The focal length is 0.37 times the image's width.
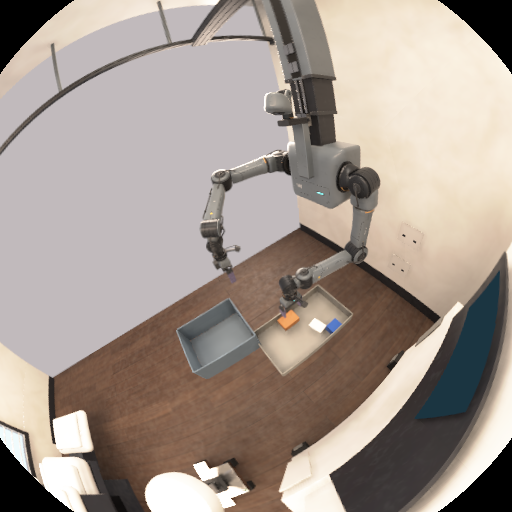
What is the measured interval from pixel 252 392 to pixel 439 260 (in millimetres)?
1848

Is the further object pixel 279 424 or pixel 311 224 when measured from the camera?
pixel 311 224

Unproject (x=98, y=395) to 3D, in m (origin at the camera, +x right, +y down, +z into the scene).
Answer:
(-1.898, 1.681, 1.255)

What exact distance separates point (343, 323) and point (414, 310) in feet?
3.863

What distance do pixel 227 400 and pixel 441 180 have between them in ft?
7.496

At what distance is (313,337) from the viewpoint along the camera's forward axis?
39.22 inches

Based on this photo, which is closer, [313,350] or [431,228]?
[313,350]

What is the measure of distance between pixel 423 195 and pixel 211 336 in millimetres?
1772

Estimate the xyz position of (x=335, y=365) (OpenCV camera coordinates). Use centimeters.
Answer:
(65.4, 90.1, 128.4)

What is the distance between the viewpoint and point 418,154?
0.796 meters

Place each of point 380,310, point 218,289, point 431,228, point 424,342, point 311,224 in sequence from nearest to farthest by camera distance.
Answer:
1. point 424,342
2. point 431,228
3. point 380,310
4. point 218,289
5. point 311,224

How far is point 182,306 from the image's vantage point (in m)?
2.089

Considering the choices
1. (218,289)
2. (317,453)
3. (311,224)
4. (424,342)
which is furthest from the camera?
(311,224)

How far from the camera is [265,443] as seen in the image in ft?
3.029

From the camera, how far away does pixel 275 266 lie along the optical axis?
224.9cm

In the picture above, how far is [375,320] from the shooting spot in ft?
4.779

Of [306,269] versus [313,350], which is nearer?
[306,269]

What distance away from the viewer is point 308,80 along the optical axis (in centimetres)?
45.7

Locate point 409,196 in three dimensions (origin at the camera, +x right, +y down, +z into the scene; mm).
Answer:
(1141, -442, 1033)

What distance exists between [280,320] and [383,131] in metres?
1.493

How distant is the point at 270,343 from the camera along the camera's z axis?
40.58 inches

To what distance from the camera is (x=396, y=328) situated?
1.326 metres

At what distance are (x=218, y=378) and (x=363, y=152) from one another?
2255 millimetres
